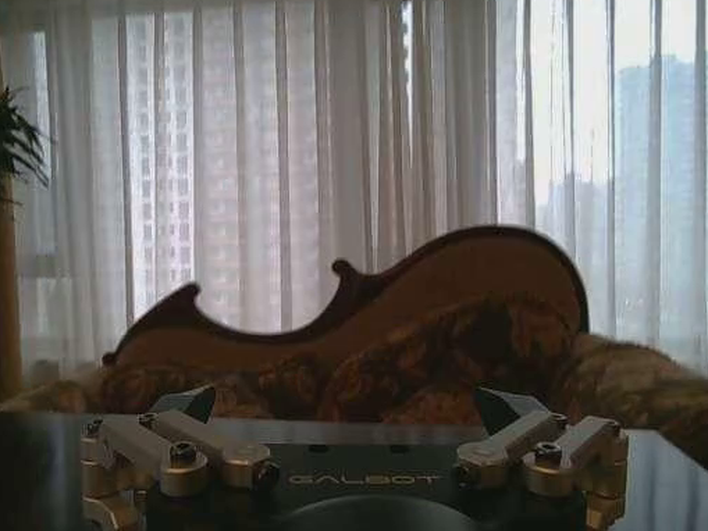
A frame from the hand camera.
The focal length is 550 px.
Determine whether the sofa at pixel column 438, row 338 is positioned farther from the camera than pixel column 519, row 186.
no
